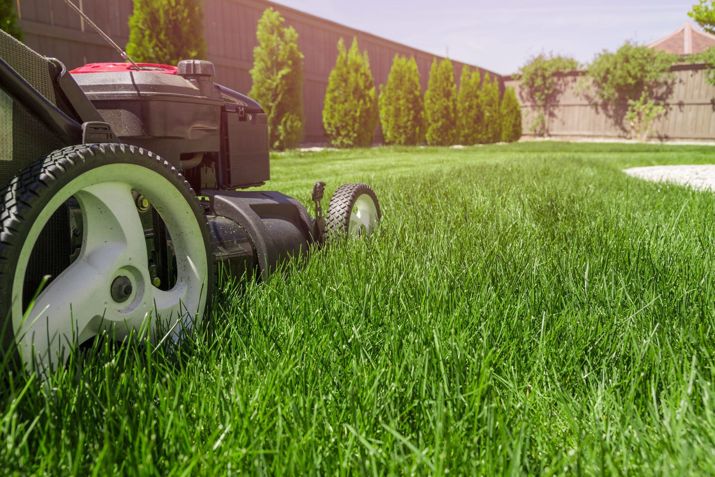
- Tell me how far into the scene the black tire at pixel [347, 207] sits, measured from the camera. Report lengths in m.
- 1.855 m
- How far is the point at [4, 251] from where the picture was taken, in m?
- 1.047 m
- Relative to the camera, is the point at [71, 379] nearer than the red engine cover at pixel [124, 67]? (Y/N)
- Y
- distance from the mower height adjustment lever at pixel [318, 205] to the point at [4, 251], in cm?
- 90.9 cm
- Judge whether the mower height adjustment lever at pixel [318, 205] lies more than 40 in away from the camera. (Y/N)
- Y
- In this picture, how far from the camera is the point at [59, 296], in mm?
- 1153 mm
